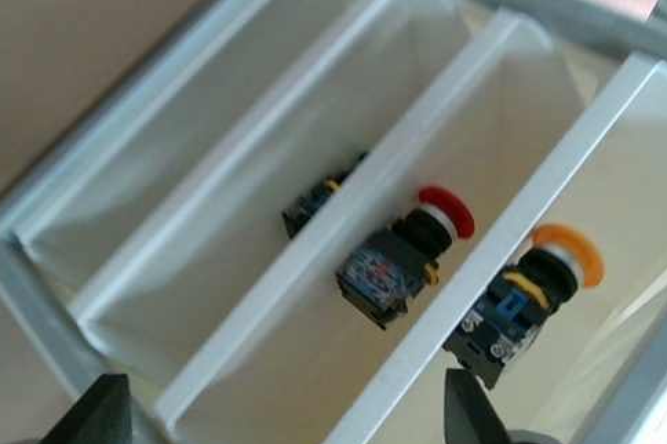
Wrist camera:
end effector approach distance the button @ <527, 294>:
0.08 m
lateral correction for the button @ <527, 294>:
right
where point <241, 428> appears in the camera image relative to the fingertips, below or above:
below
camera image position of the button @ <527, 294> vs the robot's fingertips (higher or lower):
higher
